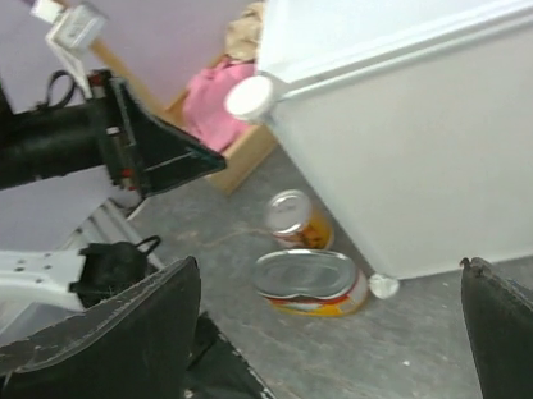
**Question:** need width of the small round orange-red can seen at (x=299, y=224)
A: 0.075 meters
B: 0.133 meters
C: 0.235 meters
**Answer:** A: 0.075 meters

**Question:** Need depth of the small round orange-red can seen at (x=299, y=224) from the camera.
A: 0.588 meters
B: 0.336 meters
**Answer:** A: 0.588 meters

